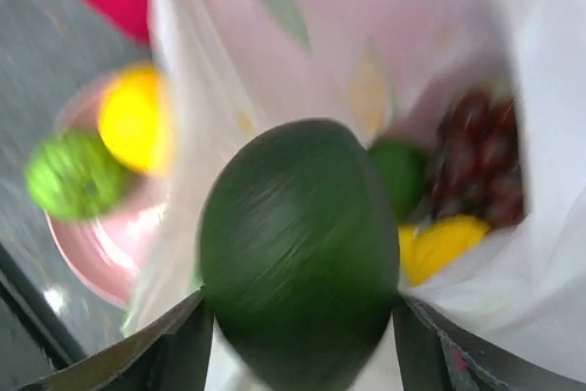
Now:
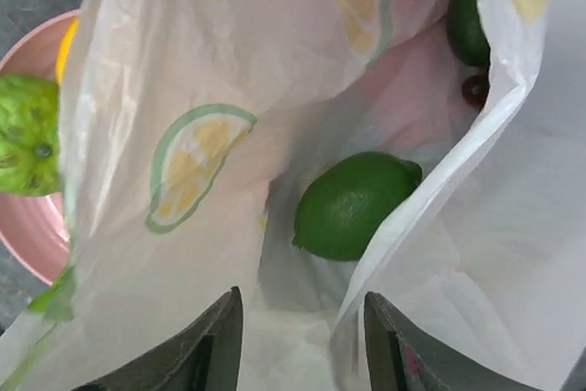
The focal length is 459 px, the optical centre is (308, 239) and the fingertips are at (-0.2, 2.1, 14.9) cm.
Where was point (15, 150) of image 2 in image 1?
[69, 189]
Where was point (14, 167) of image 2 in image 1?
[69, 203]
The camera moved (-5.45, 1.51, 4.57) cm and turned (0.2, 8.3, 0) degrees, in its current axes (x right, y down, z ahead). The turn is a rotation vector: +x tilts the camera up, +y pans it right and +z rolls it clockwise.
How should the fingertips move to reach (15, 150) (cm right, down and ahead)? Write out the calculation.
Same point in image 1: (69, 189)
Lens distortion: small
Corrected for the turn = (69, 189) rotated by (-0.2, -8.3, 0) degrees = (-23, 186)
Parallax in x = -23 - 15 = -38 px
Pixels from centre = -23 - 308 = -331 px
Depth = (focal length · move right - pixels from centre · move ahead) / parallax = (459 · (-5.45) - (-331) · 4.57) / (-38) = (-2501.55 - (-1512.67)) / (-38) = -988.88 / (-38) = 26.0 cm
Right of the camera ≈ -16.8 cm
Down from the camera ≈ -5.1 cm
Offset = (right, down, depth) - fingertips = (-16.8, -5.1, 26.0) - (-0.2, 2.1, 14.9) = (-16.6, -7.2, 11.1) cm
Between the fingers? no
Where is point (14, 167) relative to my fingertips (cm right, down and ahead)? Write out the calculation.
Same point in image 1: (69, 203)
Lens distortion: small
Corrected for the turn = (69, 203) rotated by (-0.2, -8.3, 0) degrees = (-23, 201)
Parallax in x = -23 - 14 = -37 px
Pixels from centre = -23 - 308 = -331 px
Depth = (focal length · move right - pixels from centre · move ahead) / parallax = (459 · (-5.45) - (-331) · 4.57) / (-37) = (-2501.55 - (-1512.67)) / (-37) = -988.88 / (-37) = 26.7 cm
Right of the camera ≈ -17.3 cm
Down from the camera ≈ -4.2 cm
Offset = (right, down, depth) - fingertips = (-17.3, -4.2, 26.7) - (-0.2, 2.1, 14.9) = (-17.1, -6.3, 11.8) cm
Between the fingers? no
